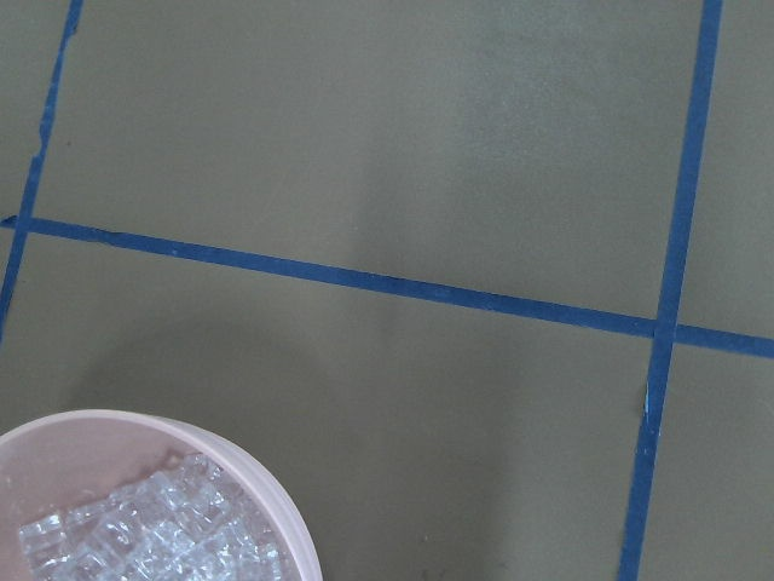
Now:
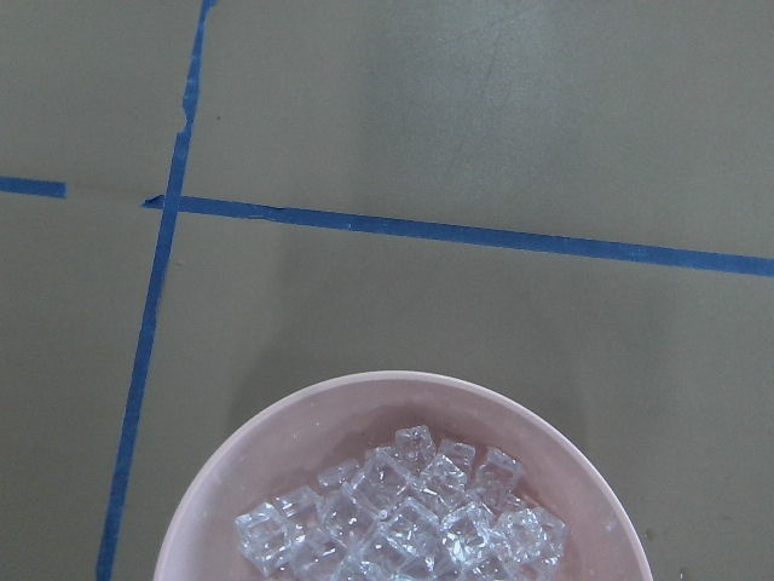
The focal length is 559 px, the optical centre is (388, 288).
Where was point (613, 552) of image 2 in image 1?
out of view
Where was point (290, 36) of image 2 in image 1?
[137, 66]
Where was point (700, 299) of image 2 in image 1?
[498, 344]
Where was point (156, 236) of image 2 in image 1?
[8, 254]
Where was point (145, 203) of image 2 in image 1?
[2, 223]
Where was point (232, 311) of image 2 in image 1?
[67, 329]
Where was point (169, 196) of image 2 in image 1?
[21, 217]
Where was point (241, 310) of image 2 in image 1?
[74, 328]
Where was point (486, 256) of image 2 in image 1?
[297, 288]
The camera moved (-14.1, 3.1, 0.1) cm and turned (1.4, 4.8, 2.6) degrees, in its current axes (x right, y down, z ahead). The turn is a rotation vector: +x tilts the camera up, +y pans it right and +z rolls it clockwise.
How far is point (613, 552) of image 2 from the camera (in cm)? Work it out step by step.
Same point in image 1: out of view, so can't triangulate
Depth ≈ 22.9 cm
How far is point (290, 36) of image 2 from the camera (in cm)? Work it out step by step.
Same point in image 1: (137, 66)
Lens distortion: small
Corrected for the turn = (137, 66) rotated by (-1.4, -4.8, -2.6) degrees = (71, 85)
Disparity in x = 71 - 290 = -219 px
Pixels from centre = 71 - 388 = -317 px
Depth = (focal length · move right - pixels from centre · move ahead) / disparity = (559 · (-14.1) - (-317) · 0.1) / (-219) = (-7881.9 - (-31.7)) / (-219) = -7850.2 / (-219) = 35.8 cm
